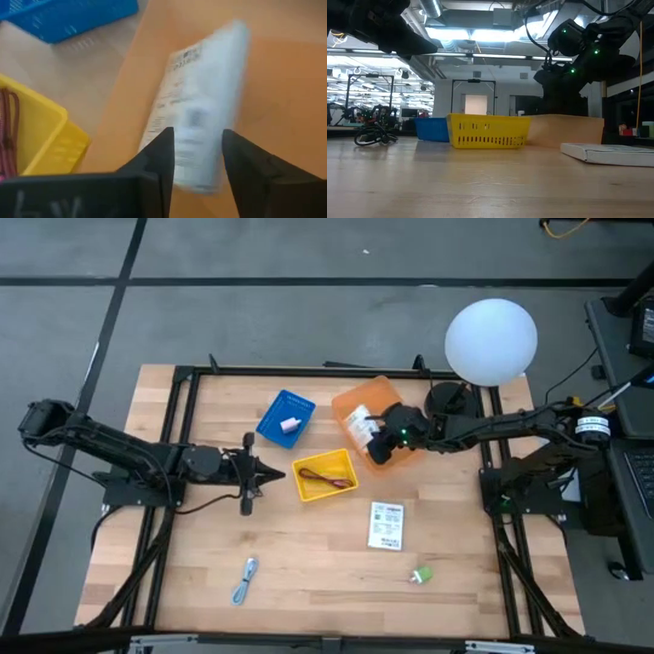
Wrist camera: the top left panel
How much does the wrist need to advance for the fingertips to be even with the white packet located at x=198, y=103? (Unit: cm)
2.0
